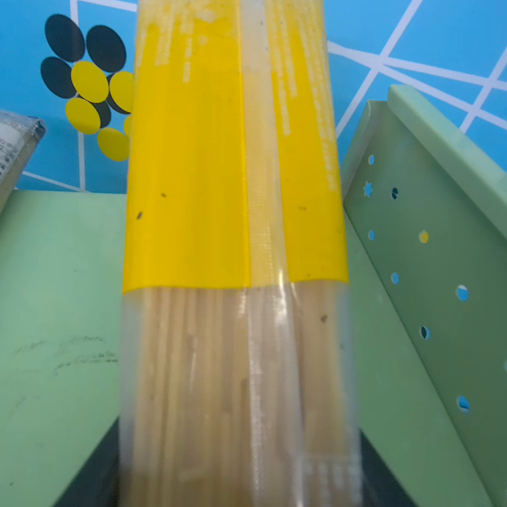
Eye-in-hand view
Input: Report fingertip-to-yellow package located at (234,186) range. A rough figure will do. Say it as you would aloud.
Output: Sixty millimetres.
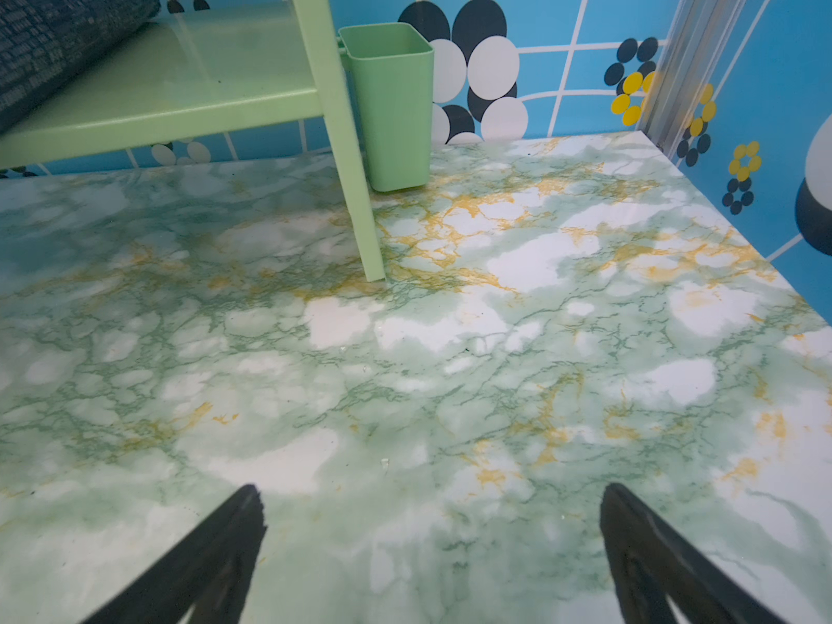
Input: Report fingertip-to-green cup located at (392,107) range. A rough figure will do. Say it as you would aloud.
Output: Two hundred sixty-eight millimetres.
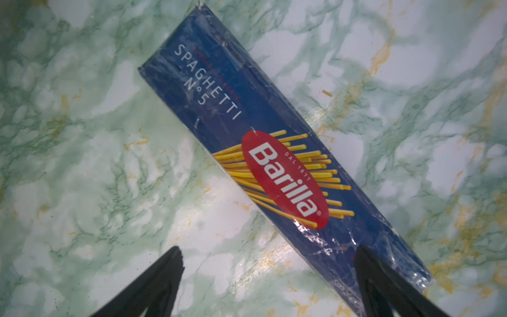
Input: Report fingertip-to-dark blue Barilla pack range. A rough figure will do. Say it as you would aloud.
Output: Sixty millimetres.
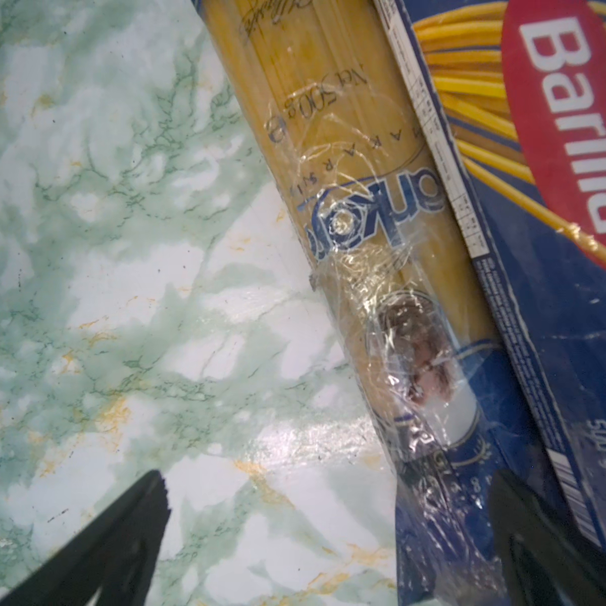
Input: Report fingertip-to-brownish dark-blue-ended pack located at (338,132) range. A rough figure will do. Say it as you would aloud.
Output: One hundred eight millimetres.
